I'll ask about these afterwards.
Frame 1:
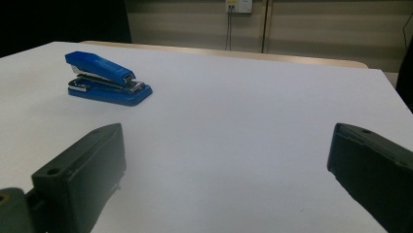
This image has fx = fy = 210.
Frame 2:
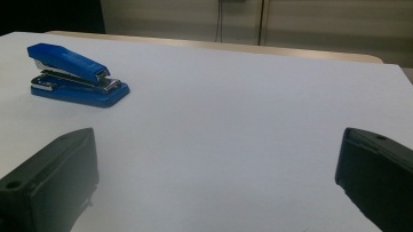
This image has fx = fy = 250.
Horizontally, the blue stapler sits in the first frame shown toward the left.
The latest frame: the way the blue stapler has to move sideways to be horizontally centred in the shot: right.
